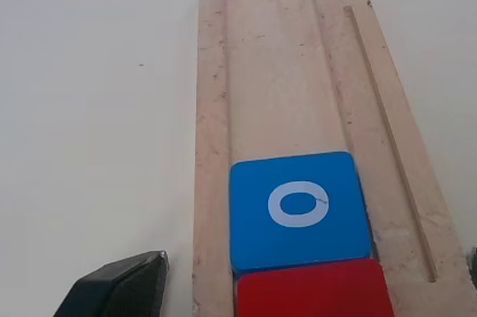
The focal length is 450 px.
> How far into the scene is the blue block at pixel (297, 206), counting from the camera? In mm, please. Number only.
98
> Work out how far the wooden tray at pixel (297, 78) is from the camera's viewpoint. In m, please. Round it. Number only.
0.13
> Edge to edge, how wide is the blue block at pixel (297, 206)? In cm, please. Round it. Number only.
3
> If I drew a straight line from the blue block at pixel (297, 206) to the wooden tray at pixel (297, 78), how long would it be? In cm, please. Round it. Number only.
5
